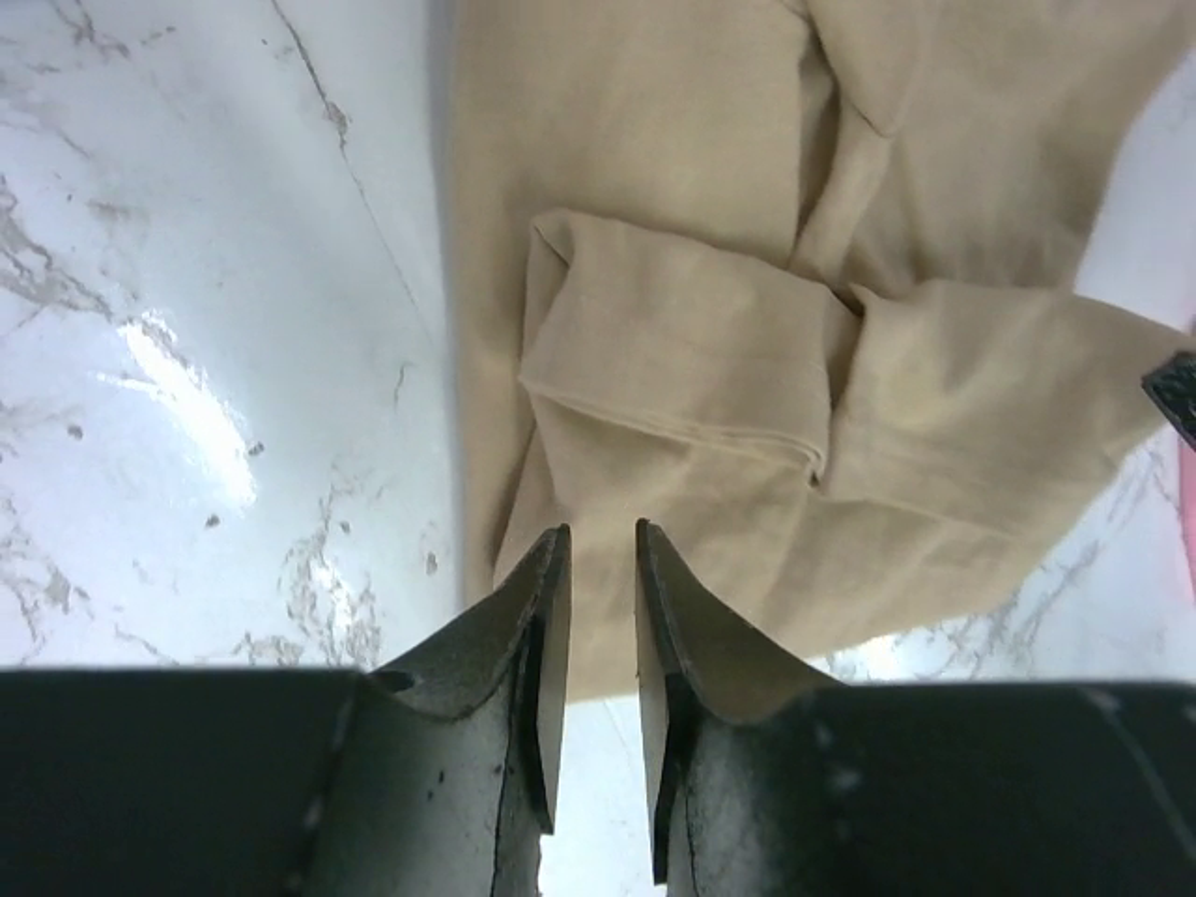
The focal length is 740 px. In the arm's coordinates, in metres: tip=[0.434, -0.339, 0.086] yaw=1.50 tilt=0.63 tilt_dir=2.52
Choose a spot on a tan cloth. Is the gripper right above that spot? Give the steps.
Tan cloth: at (770, 238)
Where the gripper would land: (524, 446)
Offset right in the image ~ 0.073 m
Offset up in the image ~ 0.054 m
Image right, in the arm's axes = (cos(yaw), sin(yaw)) = (cos(1.50), sin(1.50)) = (0.071, 0.997)
Image up, in the arm's axes = (-sin(yaw), cos(yaw)) = (-0.997, 0.071)
Move = offset right * image right + offset up * image up = 0.073 * (0.071, 0.997) + 0.054 * (-0.997, 0.071) = (-0.049, 0.077) m
Goal = tip + move = (0.434, -0.339) + (-0.049, 0.077) = (0.385, -0.262) m
Distance to move = sqrt((-0.049)**2 + 0.077**2) = 0.091 m
Lined up (within 0.02 m)? 0.091 >= 0.02, so no
